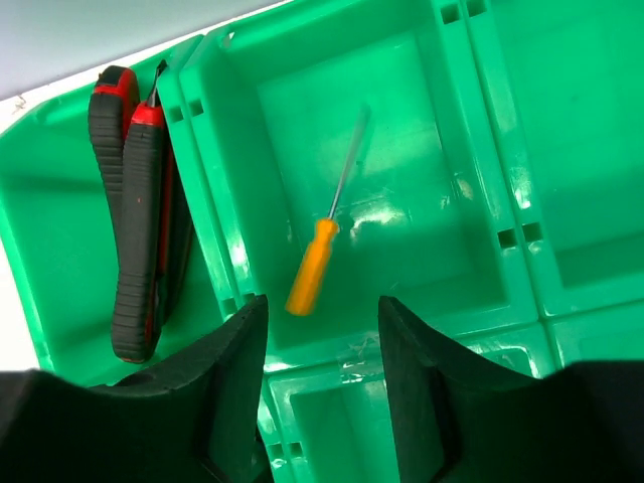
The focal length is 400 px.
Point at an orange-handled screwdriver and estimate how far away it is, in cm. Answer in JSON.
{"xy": [311, 268], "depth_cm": 22.0}
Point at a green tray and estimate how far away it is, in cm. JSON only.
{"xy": [216, 201], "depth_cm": 17.5}
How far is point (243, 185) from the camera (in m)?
0.19
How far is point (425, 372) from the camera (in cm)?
7.6
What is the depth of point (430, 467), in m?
0.07
